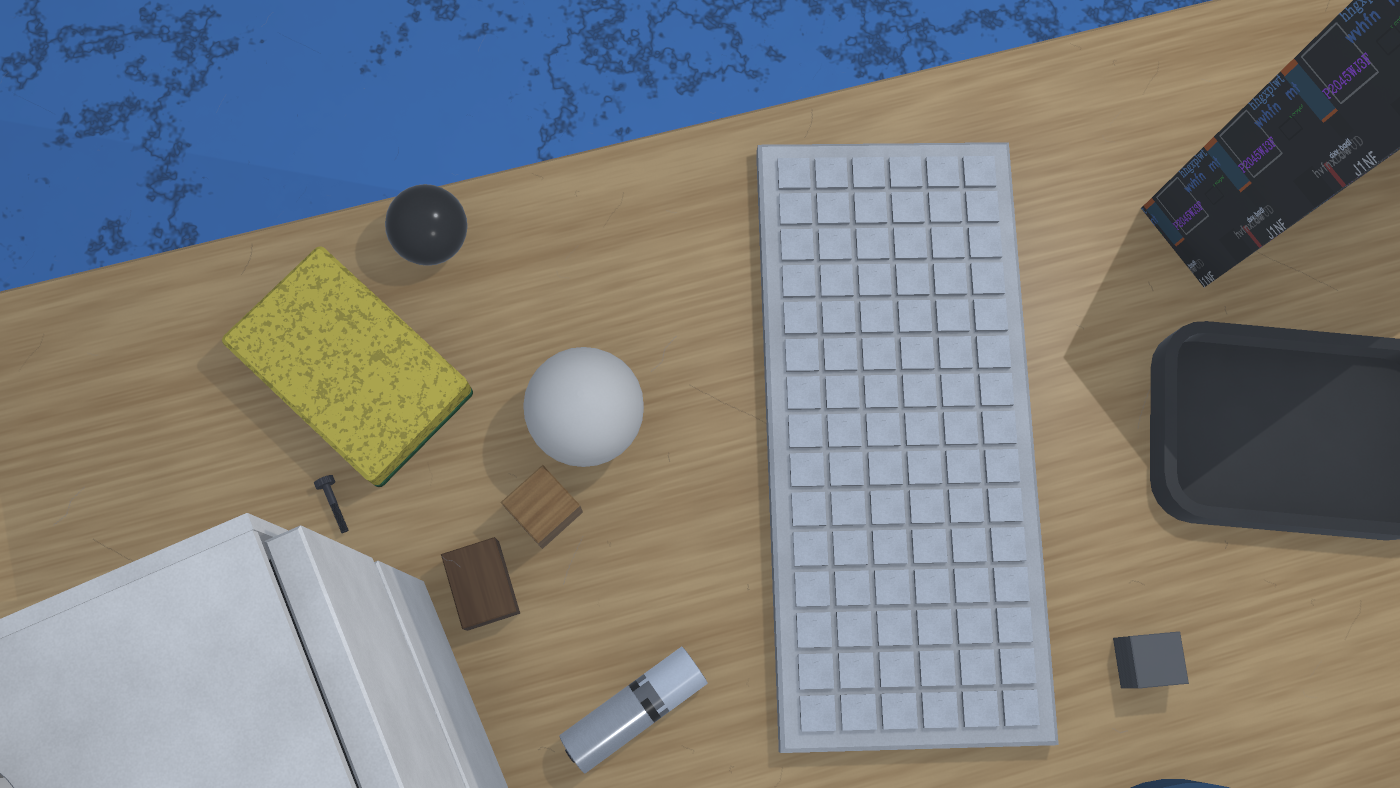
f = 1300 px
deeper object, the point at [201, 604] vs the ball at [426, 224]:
ball at [426, 224]
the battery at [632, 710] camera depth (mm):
596
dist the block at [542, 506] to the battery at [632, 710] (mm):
102
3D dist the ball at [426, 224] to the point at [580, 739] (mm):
252
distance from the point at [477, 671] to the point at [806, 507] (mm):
174
